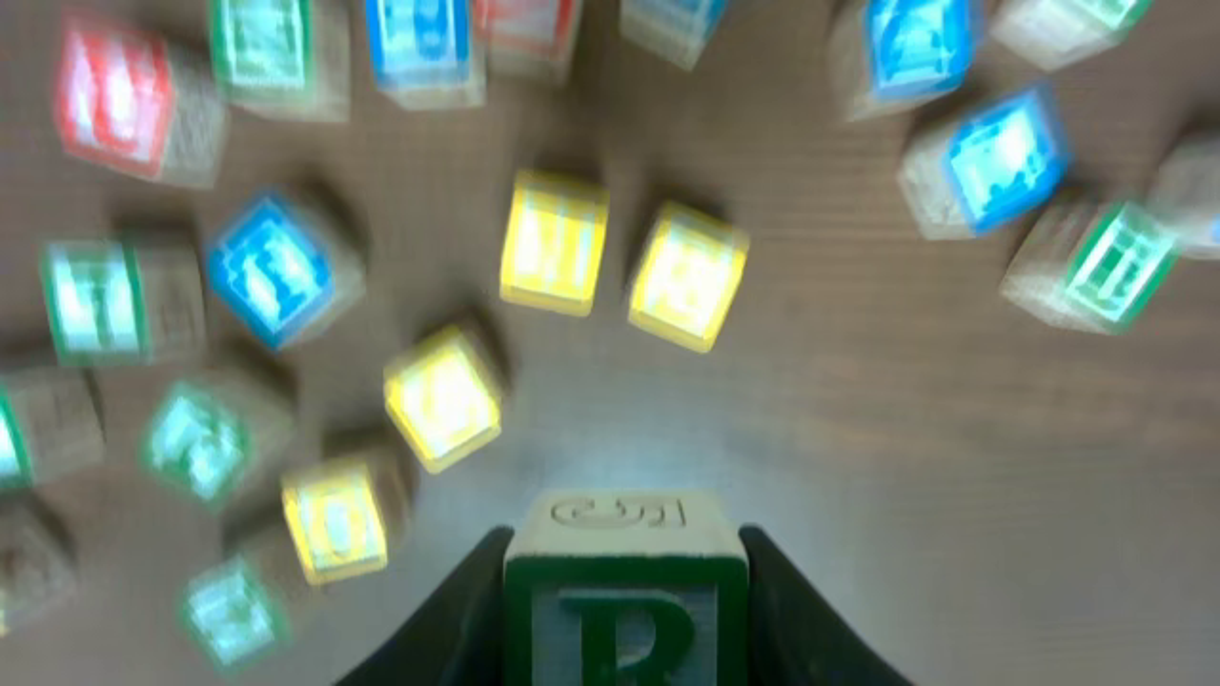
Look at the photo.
toward the half-hidden cube at [624, 559], the camera-relative depth direction for the yellow-faced cube at [689, 277]: closer
In the photo, the small wooden cube at [443, 383] appears, relative to the yellow-faced cube at [689, 277], more to the left.
the depth move for the small wooden cube at [443, 383] to reach the half-hidden cube at [624, 559], relative to the camera, is closer
